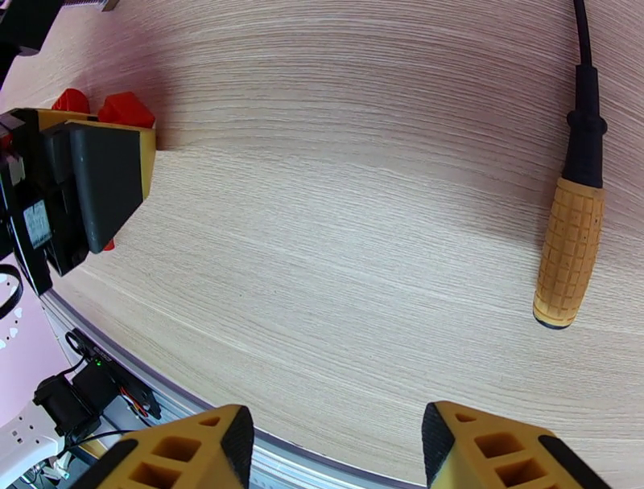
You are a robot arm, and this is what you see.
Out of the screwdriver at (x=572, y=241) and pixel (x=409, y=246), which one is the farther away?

pixel (x=409, y=246)

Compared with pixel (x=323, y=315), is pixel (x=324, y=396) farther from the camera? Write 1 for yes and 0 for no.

1

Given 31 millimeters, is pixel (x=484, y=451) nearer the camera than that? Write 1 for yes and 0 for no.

0

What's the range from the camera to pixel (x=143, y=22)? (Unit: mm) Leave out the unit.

131

